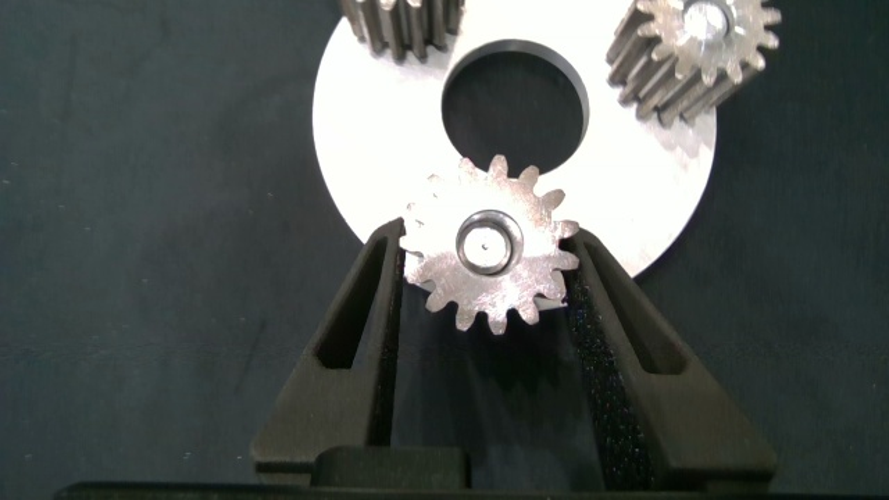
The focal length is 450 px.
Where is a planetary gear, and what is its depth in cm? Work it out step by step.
Location: (403, 25)
Edges: (353, 30), (456, 30)
Size in pixels = 456 - 353 = 103 px
Actual size ≈ 3.5 cm
Depth = focal length * actual size / size in pixels = 450 * 3.5 / 103 = 15.3 cm
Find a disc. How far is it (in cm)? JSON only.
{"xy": [631, 179], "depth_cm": 15.1}
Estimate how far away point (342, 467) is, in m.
0.06
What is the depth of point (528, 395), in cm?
15.0
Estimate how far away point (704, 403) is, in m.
0.07
